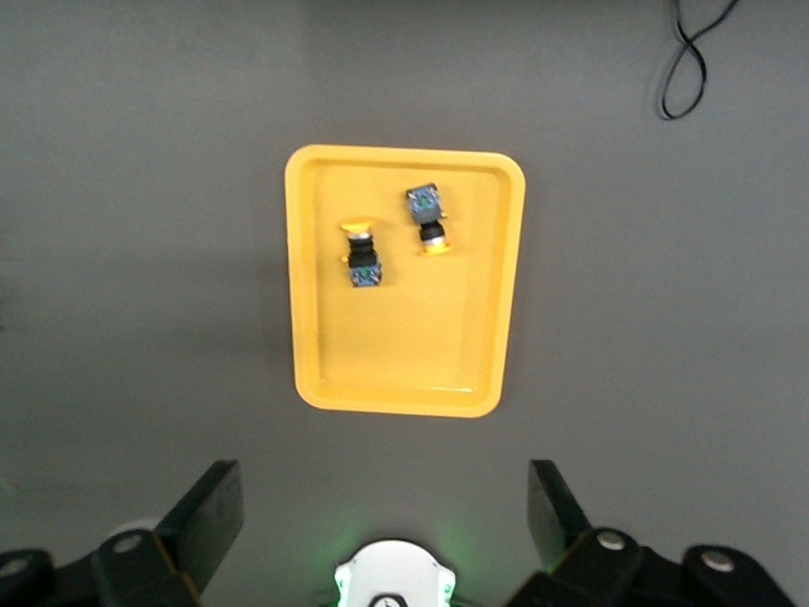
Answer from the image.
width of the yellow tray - 26.8 centimeters
